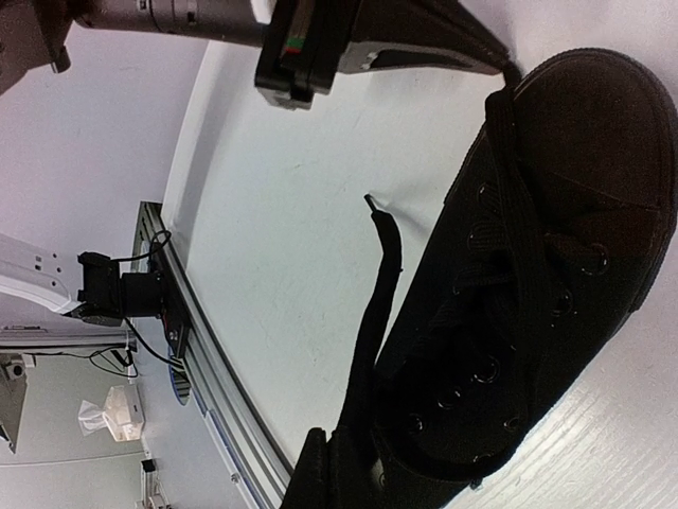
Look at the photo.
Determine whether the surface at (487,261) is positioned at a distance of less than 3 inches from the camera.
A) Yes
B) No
B
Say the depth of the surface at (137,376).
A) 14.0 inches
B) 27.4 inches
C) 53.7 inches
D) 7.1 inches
B
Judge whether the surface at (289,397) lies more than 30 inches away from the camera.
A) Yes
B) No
B
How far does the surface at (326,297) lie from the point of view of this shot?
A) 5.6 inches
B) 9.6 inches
B
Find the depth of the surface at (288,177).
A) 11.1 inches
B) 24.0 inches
A
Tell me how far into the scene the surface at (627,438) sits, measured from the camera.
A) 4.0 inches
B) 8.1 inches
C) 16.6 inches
A
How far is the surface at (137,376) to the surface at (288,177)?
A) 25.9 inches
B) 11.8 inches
A
